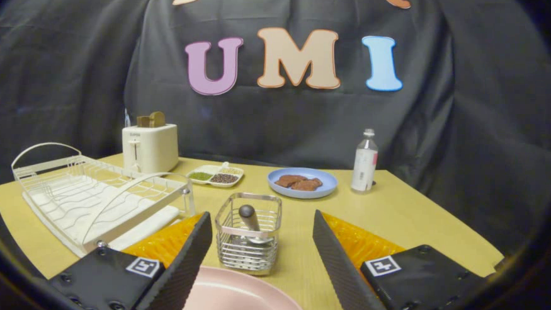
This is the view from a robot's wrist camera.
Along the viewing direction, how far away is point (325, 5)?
About 66.9 cm.

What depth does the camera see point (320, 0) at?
66.6 cm, roughly.

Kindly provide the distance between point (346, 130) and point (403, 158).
Estimated: 28.1 cm.

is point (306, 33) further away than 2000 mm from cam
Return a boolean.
false

